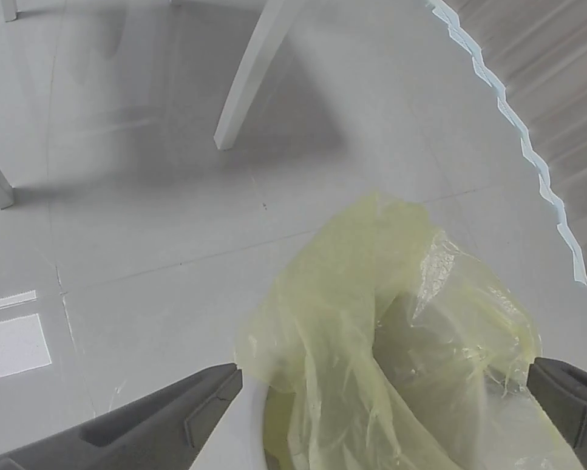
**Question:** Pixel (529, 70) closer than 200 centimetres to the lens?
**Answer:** Yes.

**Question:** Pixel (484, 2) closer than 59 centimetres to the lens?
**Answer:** No.

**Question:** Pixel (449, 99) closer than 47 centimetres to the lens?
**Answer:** No.

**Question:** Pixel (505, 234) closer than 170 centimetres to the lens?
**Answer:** Yes.

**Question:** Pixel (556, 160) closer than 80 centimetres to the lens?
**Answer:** No.

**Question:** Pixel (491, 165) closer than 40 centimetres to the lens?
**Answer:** No.

